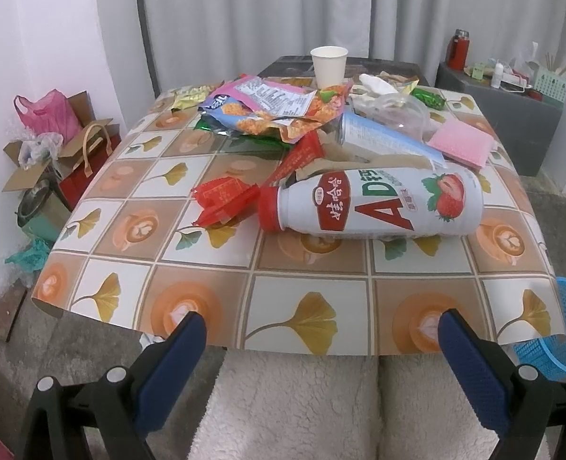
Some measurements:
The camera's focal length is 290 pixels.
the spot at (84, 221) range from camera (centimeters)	32.8
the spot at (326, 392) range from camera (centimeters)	19.1
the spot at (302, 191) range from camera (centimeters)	23.9
